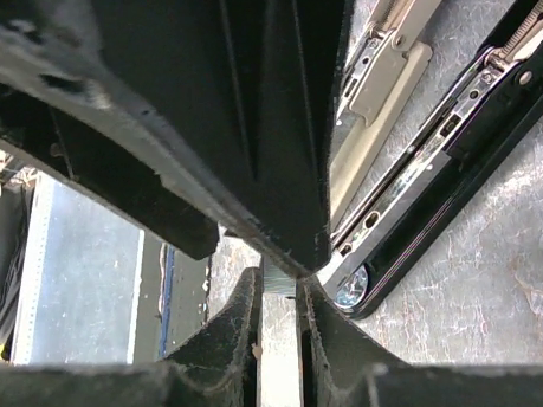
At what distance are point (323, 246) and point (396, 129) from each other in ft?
0.504

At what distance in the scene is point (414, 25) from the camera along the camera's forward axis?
0.234 metres

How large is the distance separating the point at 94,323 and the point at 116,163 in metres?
0.440

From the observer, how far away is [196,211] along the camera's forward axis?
6.08 inches

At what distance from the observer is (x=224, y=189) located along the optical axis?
0.306ft

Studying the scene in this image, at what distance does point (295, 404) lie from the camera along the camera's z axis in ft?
0.892

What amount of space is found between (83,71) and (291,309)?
0.245m

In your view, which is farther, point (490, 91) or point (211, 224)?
point (490, 91)

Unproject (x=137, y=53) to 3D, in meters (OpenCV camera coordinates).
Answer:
(-0.021, -0.024, 0.076)

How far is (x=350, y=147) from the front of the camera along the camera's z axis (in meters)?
0.262

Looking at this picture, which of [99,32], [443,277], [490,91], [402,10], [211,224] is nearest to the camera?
[99,32]

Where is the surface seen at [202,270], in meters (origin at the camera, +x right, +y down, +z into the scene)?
(-0.055, 0.054, 0.374)

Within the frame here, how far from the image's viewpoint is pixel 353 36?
0.292 meters

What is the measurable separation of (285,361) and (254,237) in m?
0.203

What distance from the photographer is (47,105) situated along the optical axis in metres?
0.121

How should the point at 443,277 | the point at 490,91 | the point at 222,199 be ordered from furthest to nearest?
the point at 443,277 > the point at 490,91 > the point at 222,199

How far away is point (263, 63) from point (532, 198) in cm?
15.2

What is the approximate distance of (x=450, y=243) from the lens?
21.6 centimetres

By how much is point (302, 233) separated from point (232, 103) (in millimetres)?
37

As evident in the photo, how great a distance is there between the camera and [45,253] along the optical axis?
28.06 inches

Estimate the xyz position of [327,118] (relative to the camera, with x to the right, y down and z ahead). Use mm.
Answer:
(13, -20, 112)

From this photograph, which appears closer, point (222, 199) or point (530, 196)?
point (222, 199)
